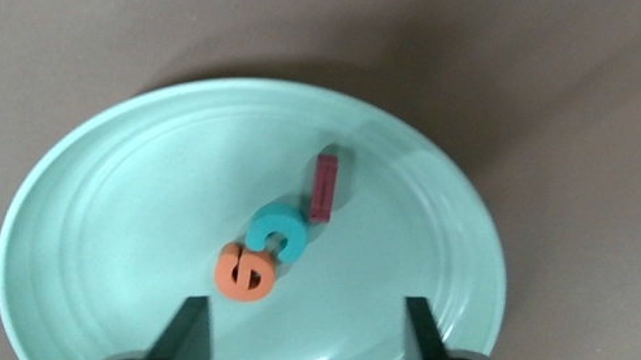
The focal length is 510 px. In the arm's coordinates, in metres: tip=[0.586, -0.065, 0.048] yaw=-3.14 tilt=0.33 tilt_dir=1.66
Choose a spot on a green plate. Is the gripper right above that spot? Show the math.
Green plate: at (121, 220)
Spot straight below the gripper: (308, 247)
Gap right in the picture ≈ -0.074 m
Gap up in the picture ≈ 0.010 m
Picture right, in the arm's axes = (cos(yaw), sin(yaw)) = (cos(-3.14), sin(-3.14)) = (-1.000, -0.002)
Picture up, in the arm's axes = (-sin(yaw), cos(yaw)) = (0.002, -1.000)
Move = gap right × picture right + gap up × picture up = -0.074 × (-1.000, -0.002) + 0.010 × (0.002, -1.000) = (0.074, -0.010) m
Target = tip + move = (0.586, -0.065) + (0.074, -0.010) = (0.660, -0.075) m
Length of the move = √(0.074² + (-0.010)²) = 0.075 m
Lined up (within 0.02 m)? 0.075 ≥ 0.02, so no
